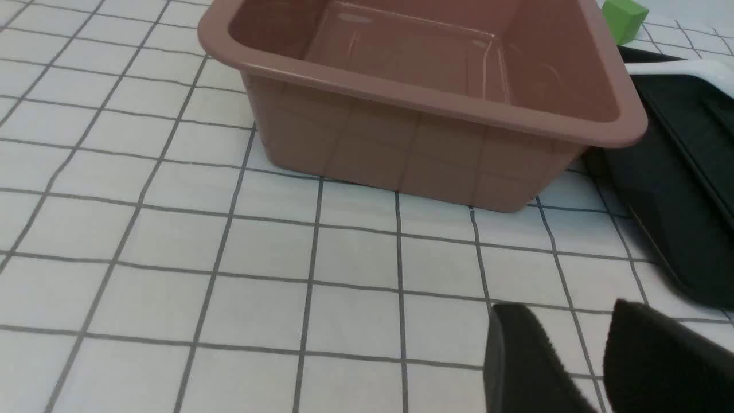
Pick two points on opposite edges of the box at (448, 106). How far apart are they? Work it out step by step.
Real size: about 20.4 cm
Edges: (251, 106), (642, 106)
Size in the image = 642 - 251 = 391 px
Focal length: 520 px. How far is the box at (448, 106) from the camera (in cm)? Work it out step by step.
Distance from the camera = focal length * real size / size in the image = 520 * 20.4 / 391 = 27.1 cm
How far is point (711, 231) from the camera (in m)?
0.335
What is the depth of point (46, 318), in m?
0.229
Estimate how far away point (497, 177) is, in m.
0.294
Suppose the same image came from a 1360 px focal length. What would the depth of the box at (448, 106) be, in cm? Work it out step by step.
Distance from the camera = focal length * real size / size in the image = 1360 * 20.4 / 391 = 71.0 cm
